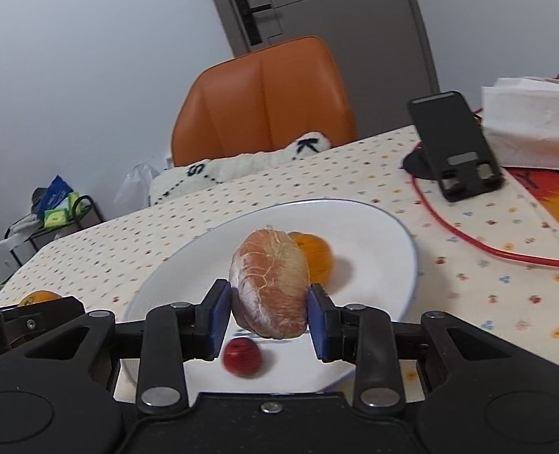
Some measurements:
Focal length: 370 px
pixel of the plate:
(386, 250)
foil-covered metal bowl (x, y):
can't see any foil-covered metal bowl
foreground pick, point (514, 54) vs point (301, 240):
point (301, 240)
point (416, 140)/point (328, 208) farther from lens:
point (416, 140)
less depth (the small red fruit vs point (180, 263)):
the small red fruit
